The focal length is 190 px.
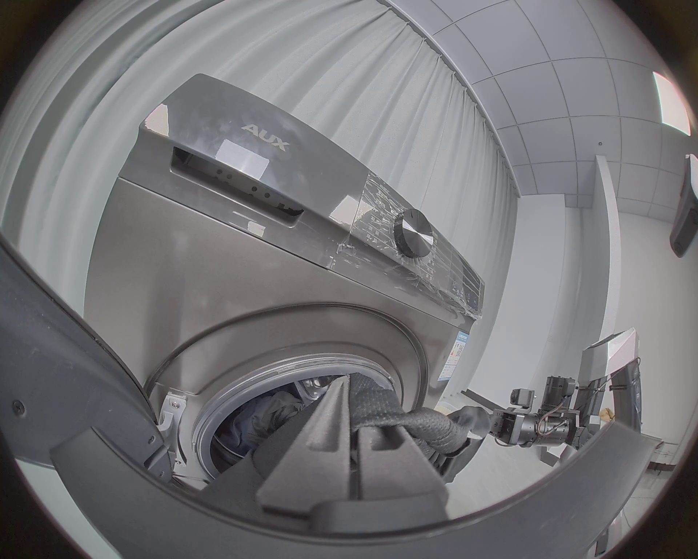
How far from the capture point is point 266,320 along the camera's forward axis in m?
0.172

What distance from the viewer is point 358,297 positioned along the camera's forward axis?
0.206 meters

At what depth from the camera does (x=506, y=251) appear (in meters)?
1.831

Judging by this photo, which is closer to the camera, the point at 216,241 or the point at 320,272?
the point at 216,241

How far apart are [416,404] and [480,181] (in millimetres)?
1811

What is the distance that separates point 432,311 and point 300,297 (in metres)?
0.209

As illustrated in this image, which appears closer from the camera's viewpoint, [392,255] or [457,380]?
[392,255]

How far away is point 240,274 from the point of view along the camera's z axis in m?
0.146

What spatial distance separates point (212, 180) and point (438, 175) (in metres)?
1.242

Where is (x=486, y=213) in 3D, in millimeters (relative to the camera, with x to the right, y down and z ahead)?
(1255, -589, 1431)

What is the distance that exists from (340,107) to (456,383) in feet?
7.722

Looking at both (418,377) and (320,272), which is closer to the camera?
(320,272)

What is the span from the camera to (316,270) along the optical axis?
7.00 inches

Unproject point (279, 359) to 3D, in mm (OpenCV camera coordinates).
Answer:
(-73, 86, 184)

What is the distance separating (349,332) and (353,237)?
0.369ft

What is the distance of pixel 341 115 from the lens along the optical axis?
674mm

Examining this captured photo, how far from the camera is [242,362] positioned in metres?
0.166

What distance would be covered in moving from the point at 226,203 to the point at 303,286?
98 millimetres

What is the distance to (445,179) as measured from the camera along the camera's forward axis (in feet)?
3.453

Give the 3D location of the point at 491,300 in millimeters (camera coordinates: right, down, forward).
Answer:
(1518, 236, 1708)

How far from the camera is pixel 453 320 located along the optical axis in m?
0.318

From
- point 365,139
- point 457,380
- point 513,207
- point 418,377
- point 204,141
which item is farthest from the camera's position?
point 513,207

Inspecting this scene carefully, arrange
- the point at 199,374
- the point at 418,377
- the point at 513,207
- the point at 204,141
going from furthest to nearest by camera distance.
the point at 513,207, the point at 418,377, the point at 199,374, the point at 204,141
